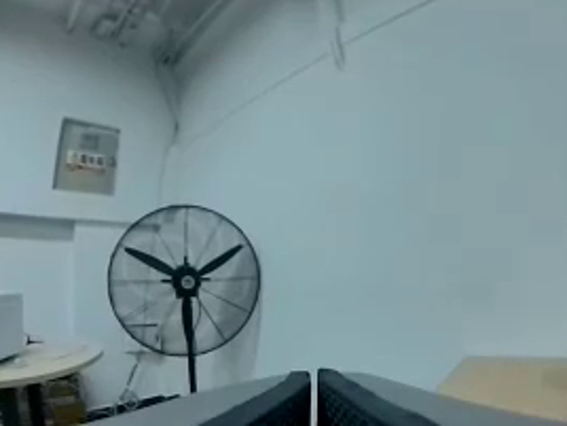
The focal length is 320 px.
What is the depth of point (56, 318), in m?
1.851
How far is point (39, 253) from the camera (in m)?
1.846
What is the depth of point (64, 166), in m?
1.967
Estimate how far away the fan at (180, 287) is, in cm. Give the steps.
True span ~ 75.0 cm
Endpoints: (134, 338), (236, 227)
Span in pixels = sqrt((236 - 134)**2 + (338 - 227)**2) = 151 px
Depth = focal length * true span / span in pixels = 320 * 75.0 / 151 = 158.9 cm
